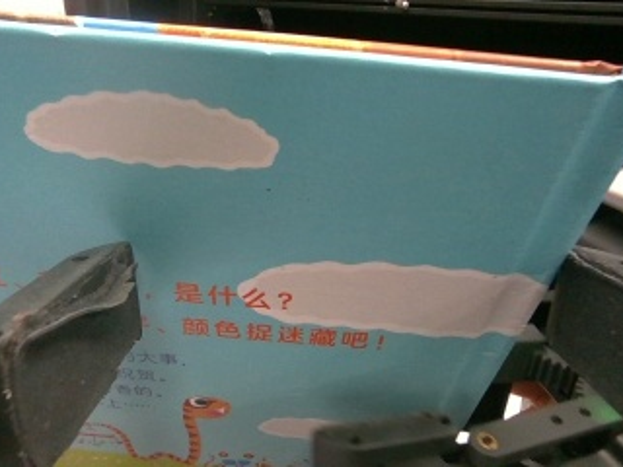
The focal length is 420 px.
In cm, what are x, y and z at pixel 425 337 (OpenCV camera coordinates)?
(2.8, 2.6, 10.4)

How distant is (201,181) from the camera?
8.3 cm

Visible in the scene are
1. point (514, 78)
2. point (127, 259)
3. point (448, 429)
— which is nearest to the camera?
point (514, 78)

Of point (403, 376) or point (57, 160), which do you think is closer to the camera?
point (57, 160)

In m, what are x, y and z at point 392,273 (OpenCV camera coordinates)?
(0.017, 0.009, 0.092)

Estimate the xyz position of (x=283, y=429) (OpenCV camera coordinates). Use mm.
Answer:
(-10, 71, 152)

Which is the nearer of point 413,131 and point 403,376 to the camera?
point 413,131

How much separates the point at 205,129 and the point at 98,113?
0.065 feet

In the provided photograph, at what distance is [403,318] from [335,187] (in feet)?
0.12

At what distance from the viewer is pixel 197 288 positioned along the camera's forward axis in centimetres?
9.8

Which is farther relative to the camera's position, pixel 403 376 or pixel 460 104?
pixel 403 376

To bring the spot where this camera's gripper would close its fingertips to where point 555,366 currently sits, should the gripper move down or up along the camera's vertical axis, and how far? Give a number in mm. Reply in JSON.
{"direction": "down", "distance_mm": 42}

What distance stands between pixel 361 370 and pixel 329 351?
12 millimetres

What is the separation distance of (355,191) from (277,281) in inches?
1.11

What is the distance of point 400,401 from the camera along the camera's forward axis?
0.13 metres

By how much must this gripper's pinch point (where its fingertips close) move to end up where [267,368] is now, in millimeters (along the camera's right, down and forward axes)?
(-20, 32, 10)

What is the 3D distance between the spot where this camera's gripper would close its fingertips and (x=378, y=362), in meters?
0.03

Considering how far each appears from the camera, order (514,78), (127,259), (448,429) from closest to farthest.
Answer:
(514,78), (127,259), (448,429)

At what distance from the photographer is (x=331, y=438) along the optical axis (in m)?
0.12

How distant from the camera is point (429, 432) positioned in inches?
4.60

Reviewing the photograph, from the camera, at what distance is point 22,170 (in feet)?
0.27

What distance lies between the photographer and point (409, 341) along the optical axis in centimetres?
10.6

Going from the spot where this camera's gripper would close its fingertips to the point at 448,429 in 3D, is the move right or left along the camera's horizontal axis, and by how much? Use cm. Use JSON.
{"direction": "right", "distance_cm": 3.1}

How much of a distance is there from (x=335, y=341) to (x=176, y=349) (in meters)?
0.05

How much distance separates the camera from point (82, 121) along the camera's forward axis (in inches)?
3.03

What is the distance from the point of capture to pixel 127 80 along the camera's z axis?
2.83 inches
